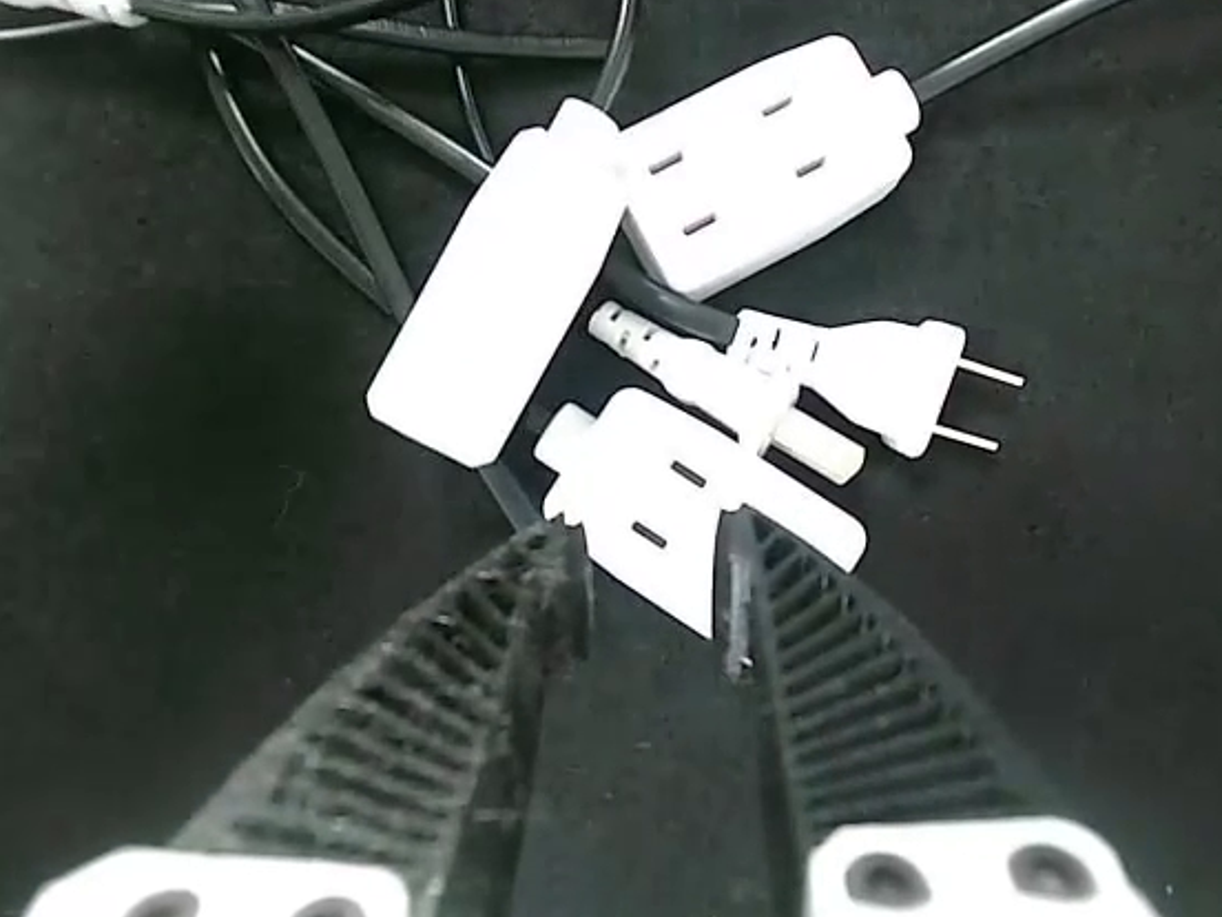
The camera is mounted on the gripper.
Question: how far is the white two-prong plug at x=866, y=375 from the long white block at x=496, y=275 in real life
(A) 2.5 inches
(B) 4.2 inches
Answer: A

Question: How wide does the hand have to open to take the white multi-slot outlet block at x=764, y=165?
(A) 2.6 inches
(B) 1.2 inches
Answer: B

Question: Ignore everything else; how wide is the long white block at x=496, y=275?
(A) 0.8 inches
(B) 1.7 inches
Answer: A

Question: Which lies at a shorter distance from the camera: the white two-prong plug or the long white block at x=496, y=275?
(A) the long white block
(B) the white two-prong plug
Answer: A

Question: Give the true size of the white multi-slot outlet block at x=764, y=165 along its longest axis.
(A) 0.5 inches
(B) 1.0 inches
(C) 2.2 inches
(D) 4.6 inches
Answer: C

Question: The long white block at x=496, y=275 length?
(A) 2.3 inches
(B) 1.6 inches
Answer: A

